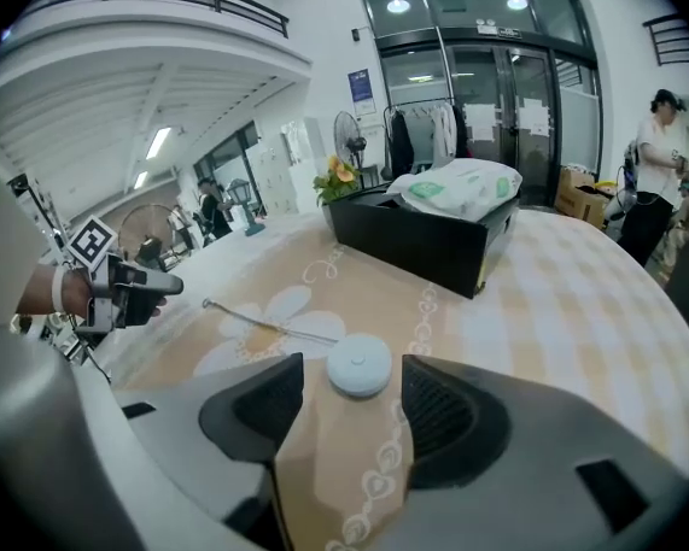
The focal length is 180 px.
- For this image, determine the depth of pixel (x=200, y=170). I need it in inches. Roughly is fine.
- Close to 164 in.
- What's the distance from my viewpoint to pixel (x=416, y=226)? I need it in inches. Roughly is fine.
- About 7 in from the camera.
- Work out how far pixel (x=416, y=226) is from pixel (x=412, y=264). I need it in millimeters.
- I'd say 53 mm.
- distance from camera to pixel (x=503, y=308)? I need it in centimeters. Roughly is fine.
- It's 15 cm away.
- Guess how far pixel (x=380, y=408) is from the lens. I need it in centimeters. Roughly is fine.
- Its depth is about 12 cm.
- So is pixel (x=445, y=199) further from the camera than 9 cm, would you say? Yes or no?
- Yes
